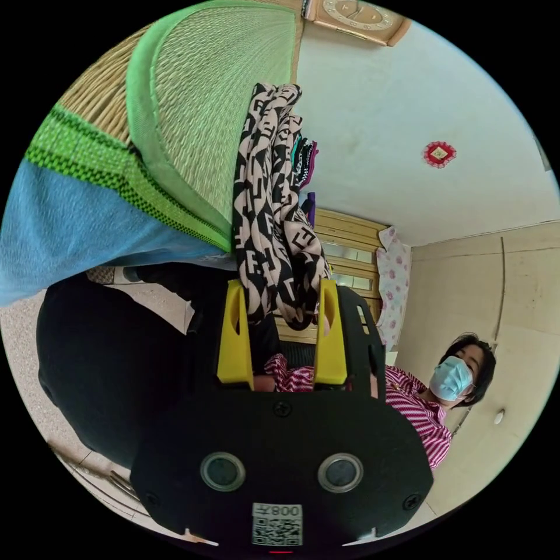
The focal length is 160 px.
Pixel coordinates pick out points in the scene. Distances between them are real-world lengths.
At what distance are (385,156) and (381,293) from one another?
168.1cm

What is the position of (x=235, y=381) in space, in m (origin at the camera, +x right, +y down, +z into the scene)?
(-0.020, 0.041, 0.061)

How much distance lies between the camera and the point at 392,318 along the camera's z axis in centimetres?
198.6

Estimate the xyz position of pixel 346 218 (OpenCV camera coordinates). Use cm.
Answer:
(89.5, -92.0, 206.3)

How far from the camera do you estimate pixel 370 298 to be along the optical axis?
2115 mm

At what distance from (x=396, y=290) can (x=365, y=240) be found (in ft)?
2.847

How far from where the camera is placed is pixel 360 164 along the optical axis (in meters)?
1.090

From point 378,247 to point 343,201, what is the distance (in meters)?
0.832

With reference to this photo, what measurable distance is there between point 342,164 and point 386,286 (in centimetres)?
167.3

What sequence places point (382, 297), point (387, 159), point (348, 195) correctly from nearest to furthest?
point (387, 159) → point (348, 195) → point (382, 297)

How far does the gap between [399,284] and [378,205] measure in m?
1.195

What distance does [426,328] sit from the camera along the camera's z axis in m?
2.073

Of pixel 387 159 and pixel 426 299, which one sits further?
pixel 426 299

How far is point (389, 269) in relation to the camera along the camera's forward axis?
2048 mm

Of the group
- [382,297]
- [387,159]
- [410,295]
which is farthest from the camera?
[410,295]

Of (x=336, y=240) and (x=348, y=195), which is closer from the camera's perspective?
(x=348, y=195)

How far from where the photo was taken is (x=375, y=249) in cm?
206.2

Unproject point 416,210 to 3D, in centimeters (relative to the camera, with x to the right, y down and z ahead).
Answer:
(162.8, -90.4, 146.2)

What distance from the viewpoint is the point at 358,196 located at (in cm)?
158.5

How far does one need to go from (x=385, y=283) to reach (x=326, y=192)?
4.758ft

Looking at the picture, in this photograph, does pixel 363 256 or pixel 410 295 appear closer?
pixel 363 256

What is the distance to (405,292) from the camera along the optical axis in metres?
2.118

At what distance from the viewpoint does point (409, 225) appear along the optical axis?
1.887 m
